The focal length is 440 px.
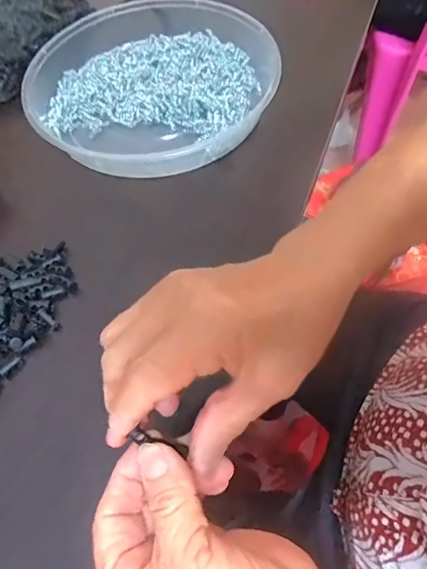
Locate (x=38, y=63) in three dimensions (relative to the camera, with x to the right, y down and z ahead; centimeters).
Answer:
(-17.3, -21.7, 45.3)

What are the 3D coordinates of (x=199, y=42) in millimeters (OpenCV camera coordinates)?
(-14, -253, 478)

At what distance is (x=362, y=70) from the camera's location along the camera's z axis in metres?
1.133

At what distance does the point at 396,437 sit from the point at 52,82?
0.463 m

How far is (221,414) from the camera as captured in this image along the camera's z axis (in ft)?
0.633

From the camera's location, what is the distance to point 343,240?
23.8 cm

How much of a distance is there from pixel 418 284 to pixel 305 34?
17.74 inches

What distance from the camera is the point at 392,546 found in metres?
0.287

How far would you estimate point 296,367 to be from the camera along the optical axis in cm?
18.7

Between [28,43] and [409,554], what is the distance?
576mm

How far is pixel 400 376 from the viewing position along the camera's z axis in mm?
359

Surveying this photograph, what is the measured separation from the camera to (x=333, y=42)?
625mm

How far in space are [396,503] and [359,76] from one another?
1139 mm

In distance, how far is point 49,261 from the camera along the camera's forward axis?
35.1 centimetres

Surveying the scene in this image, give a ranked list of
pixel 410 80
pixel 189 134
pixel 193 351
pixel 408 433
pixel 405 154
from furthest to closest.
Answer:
1. pixel 410 80
2. pixel 189 134
3. pixel 408 433
4. pixel 405 154
5. pixel 193 351

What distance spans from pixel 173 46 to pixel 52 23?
0.138m

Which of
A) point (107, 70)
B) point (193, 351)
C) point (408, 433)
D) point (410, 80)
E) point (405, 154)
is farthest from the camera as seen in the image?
point (410, 80)

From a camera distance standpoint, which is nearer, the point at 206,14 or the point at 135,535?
the point at 135,535

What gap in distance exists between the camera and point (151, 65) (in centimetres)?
47.7

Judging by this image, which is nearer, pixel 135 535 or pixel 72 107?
pixel 135 535

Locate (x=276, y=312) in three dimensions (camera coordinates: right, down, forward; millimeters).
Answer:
(27, 12, 182)

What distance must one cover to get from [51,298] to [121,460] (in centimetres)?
16.4

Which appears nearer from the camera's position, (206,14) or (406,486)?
(406,486)
